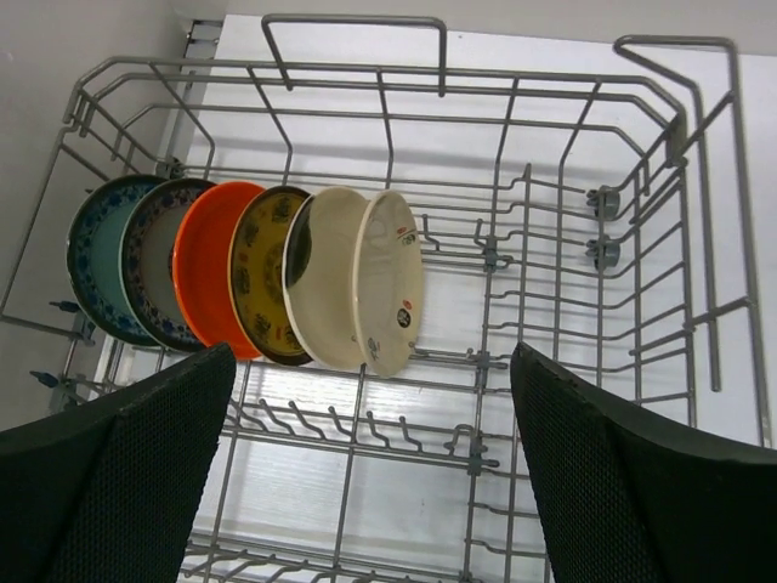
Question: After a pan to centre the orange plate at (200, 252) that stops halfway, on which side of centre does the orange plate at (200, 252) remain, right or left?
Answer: left

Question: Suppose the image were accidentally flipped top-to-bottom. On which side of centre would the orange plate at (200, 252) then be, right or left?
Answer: left

